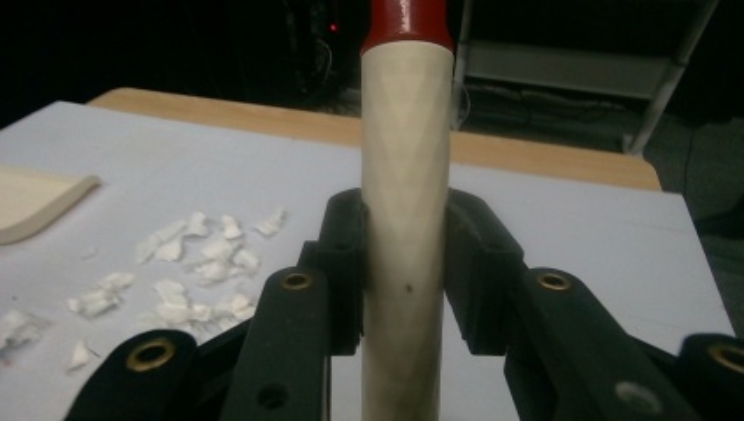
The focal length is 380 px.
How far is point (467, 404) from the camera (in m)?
0.225
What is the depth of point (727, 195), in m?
1.397
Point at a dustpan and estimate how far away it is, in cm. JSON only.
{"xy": [39, 202], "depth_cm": 38.5}
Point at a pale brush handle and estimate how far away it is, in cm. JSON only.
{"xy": [406, 220], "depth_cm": 8.9}
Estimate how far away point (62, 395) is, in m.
0.239
